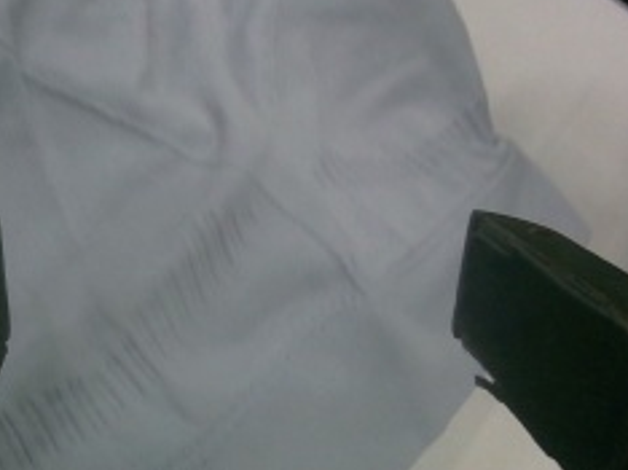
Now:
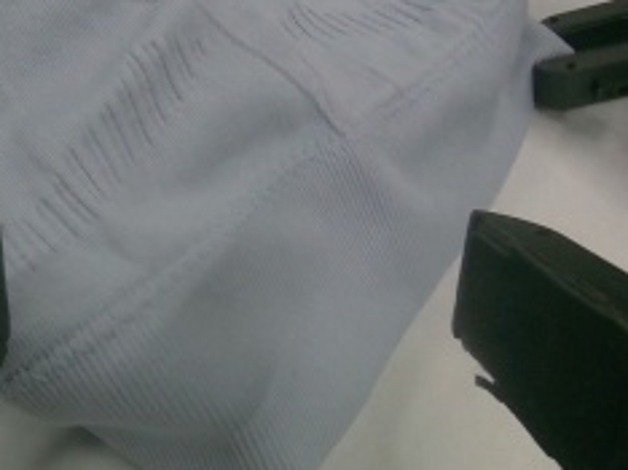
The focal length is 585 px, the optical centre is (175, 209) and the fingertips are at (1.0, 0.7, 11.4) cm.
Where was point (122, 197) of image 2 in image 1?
[180, 354]
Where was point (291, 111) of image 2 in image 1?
[322, 272]
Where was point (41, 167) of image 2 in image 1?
[112, 324]
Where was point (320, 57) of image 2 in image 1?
[347, 215]
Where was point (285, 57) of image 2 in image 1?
[320, 222]
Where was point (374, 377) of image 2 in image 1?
out of view
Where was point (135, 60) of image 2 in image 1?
[195, 227]
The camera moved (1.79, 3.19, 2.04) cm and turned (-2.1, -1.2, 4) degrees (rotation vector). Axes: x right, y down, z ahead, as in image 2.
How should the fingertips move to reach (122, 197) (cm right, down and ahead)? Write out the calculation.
Same point in image 1: (180, 354)
Lens distortion: small
Corrected for the turn = (180, 354) rotated by (2.1, 1.2, -4) degrees = (201, 330)
Parallax in y = 330 − 197 = 133 px
Pixels from centre = 330 − 209 = 121 px
Depth = (focal length × move down − pixels from centre × move ahead) / parallax = (585 × 3.19 − 121 × 2.04) / 133 = (1866.15 − 246.84) / 133 = 1619.31 / 133 = 12.2 cm
Right of the camera = (x − centre x) × depth / focal length = (122 − 175) × 12.2 / 585 = -1.1 cm
Down from the camera = (y − centre y) × depth / focal length = (197 − 209) × 12.2 / 585 = -0.3 cm
From the fingertips = (right, down, depth) − fingertips = (-1.1, -0.3, 12.2) − (1.0, 0.7, 11.4) = (-2.1, -1.0, 0.8) cm
Would closing now pinch that exact spot? maybe
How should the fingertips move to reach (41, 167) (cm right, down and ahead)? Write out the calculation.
Same point in image 1: (112, 324)
Lens distortion: small
Corrected for the turn = (112, 324) rotated by (2.1, 1.2, -4) degrees = (132, 305)
Parallax in y = 305 − 167 = 138 px
Pixels from centre = 305 − 209 = 96 px
Depth = (focal length × move down − pixels from centre × move ahead) / parallax = (585 × 3.19 − 96 × 2.04) / 138 = (1866.15 − 195.84) / 138 = 1670.31 / 138 = 12.1 cm
Right of the camera = (x − centre x) × depth / focal length = (41 − 175) × 12.1 / 585 = -2.8 cm
Down from the camera = (y − centre y) × depth / focal length = (167 − 209) × 12.1 / 585 = -0.9 cm
From the fingertips = (right, down, depth) − fingertips = (-2.8, -0.9, 12.1) − (1.0, 0.7, 11.4) = (-3.8, -1.6, 0.7) cm
Would closing now pinch that exact spot? maybe
